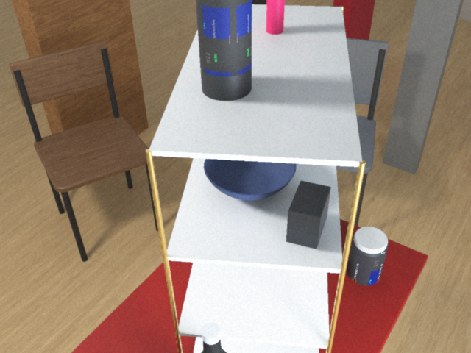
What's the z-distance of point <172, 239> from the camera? Around 0.816 metres
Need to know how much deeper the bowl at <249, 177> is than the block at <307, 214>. Around 0.170 metres
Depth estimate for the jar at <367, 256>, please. Around 1.182 metres
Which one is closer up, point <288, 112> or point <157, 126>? Point <288, 112>
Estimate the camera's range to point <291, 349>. Around 1.114 metres
